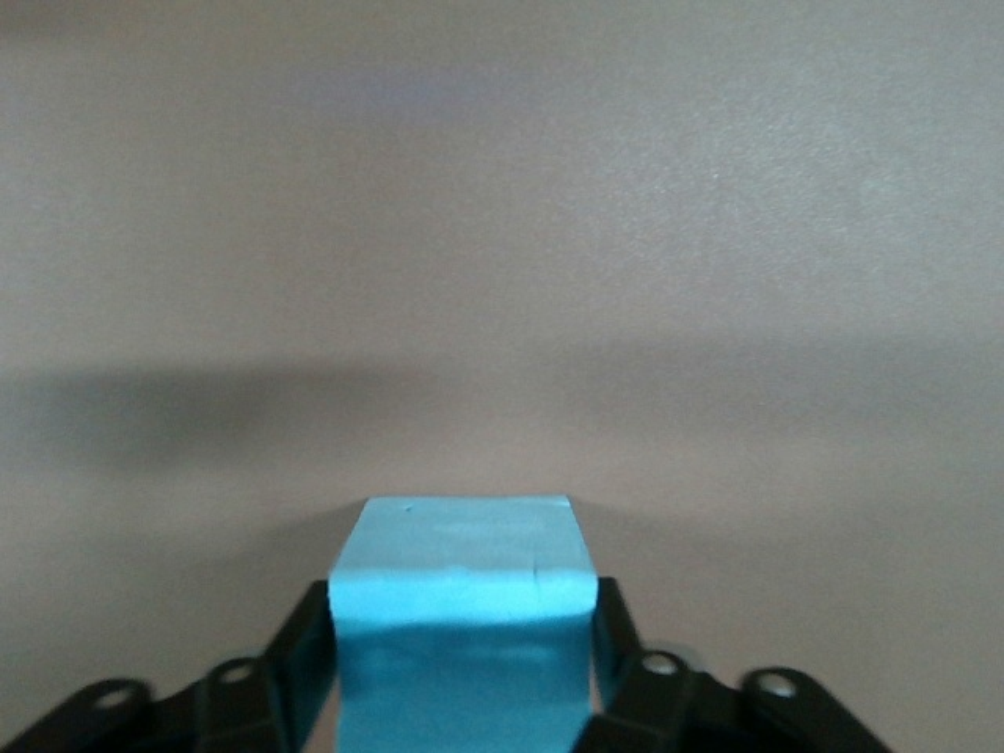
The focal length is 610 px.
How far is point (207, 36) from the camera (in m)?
0.17
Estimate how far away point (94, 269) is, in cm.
17.7
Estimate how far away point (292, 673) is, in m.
0.12
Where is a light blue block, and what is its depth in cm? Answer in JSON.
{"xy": [465, 596], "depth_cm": 13.4}
